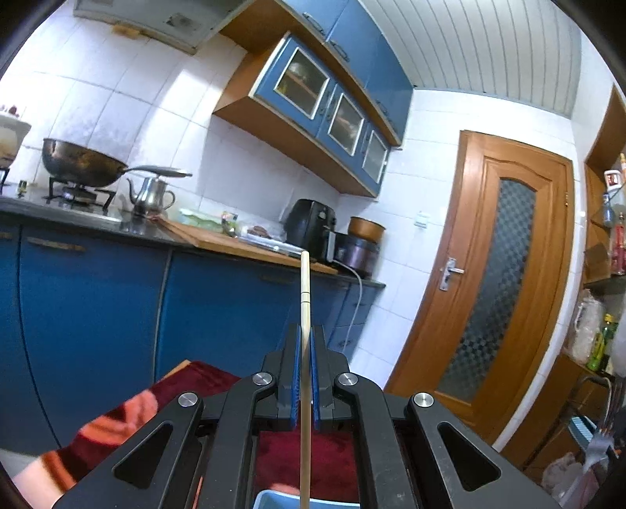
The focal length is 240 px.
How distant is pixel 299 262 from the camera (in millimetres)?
771

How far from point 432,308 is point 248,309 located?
0.97 m

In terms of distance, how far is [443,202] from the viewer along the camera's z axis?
4.162 ft

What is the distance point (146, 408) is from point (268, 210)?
1.17m

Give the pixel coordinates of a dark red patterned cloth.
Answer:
(184, 388)

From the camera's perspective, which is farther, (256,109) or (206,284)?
(256,109)

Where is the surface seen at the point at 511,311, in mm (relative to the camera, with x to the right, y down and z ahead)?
(1091, 234, 938)

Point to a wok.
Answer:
[78, 165]

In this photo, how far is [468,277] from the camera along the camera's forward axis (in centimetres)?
108.5

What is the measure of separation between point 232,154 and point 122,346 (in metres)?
0.94

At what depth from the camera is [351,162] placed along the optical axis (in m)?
1.20

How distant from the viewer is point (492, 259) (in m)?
1.02

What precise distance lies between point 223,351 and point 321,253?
0.67 meters

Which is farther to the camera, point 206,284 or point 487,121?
point 487,121

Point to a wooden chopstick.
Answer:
(304, 290)

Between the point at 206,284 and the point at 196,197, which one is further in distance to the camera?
the point at 196,197

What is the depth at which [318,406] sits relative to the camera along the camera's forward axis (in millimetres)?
71

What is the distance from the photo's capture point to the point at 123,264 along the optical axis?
1.331 feet

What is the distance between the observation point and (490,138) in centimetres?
102.0

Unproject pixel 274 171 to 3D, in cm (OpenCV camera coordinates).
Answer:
(-18.4, -52.2, 123.2)

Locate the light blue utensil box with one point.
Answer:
(274,501)
